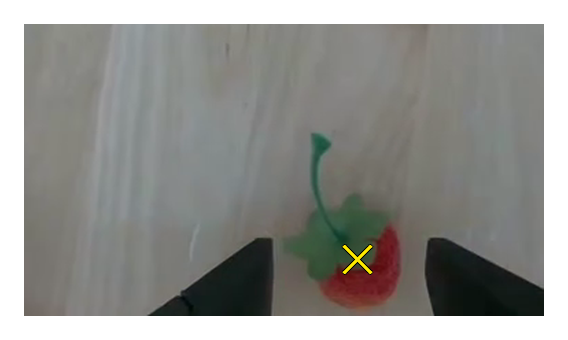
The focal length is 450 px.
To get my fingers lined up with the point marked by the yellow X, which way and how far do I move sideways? 0.2 cm to the right
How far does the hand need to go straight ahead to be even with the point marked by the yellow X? roughly 0.8 cm
